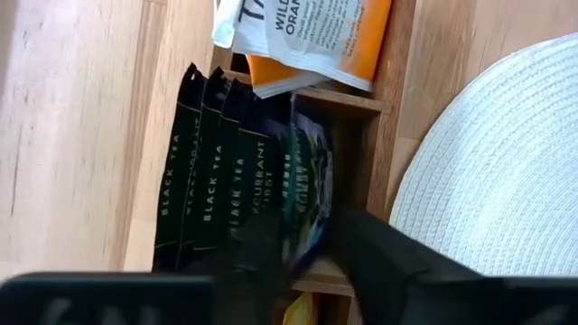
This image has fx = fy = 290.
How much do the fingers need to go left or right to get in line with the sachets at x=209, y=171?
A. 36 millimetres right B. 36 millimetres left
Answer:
B.
